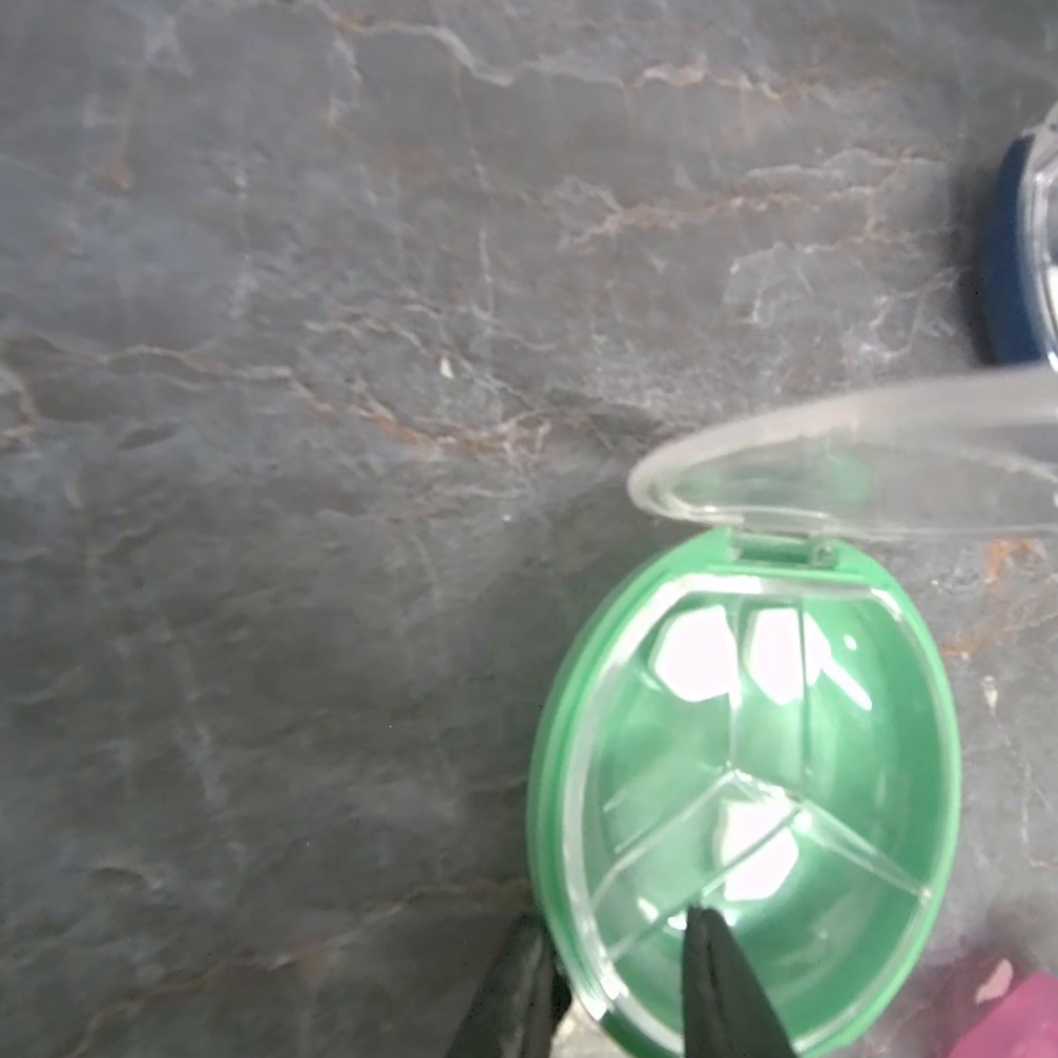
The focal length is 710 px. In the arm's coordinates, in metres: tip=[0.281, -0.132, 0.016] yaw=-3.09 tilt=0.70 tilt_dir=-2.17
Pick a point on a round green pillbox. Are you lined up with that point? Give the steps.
Round green pillbox: at (748, 807)
Where the gripper would land if lowered straight down: (615, 935)
Offset right in the image: about 0.027 m
Offset up in the image: about 0.011 m
Image right, in the arm's axes = (cos(yaw), sin(yaw)) = (cos(-3.09), sin(-3.09)) = (-0.999, -0.052)
Image up, in the arm's axes = (-sin(yaw), cos(yaw)) = (0.052, -0.999)
Move = offset right * image right + offset up * image up = 0.027 * (-0.999, -0.052) + 0.011 * (0.052, -0.999) = (-0.026, -0.012) m
New position = tip + move = (0.281, -0.132) + (-0.026, -0.012) = (0.255, -0.144) m
Length of the move = sqrt((-0.026)^2 + (-0.012)^2) = 0.029 m
Lined up (within 0.02 m)? 0.029 >= 0.02, so no
